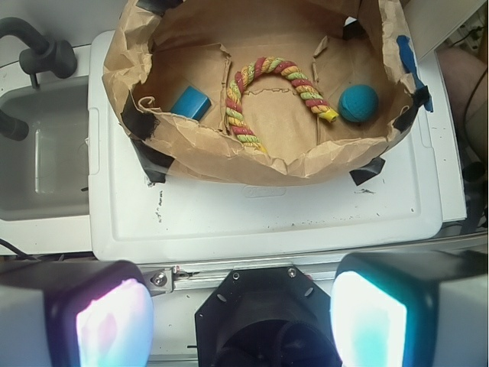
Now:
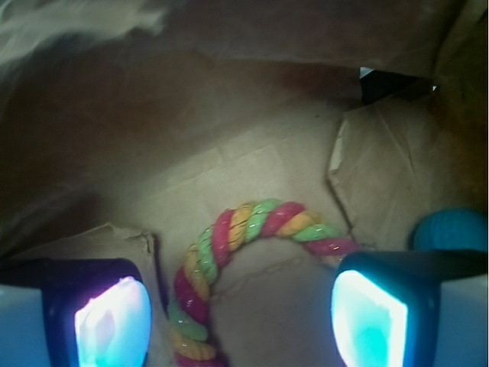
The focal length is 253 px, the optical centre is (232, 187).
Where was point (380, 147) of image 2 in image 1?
[342, 59]
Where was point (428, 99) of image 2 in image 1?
[367, 40]
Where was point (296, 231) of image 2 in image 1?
[290, 72]
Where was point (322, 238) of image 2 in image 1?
[299, 78]
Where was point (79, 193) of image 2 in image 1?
[205, 34]
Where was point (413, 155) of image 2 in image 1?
[356, 67]
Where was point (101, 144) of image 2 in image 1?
[225, 15]
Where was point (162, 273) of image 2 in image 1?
[229, 76]
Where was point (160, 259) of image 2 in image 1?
[229, 71]
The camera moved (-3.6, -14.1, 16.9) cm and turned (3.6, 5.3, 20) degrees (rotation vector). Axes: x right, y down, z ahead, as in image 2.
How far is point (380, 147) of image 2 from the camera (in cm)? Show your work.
Same point in image 1: (342, 59)
Lens distortion: small
Corrected for the turn = (342, 59) rotated by (-3.6, -5.3, -20) degrees = (268, 57)
Parallax in x = 268 - 380 = -112 px
Pixels from centre = 268 - 232 = 36 px
Depth = (focal length · move right - pixels from centre · move ahead) / parallax = (253 · (-3.6) - 36 · 16.9) / (-112) = (-910.8 - 608.4) / (-112) = -1519.2 / (-112) = 13.6 cm
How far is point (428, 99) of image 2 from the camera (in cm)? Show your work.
Same point in image 1: (367, 40)
Lens distortion: too large to triangulate
Depth by eye ≈ 12.3 cm
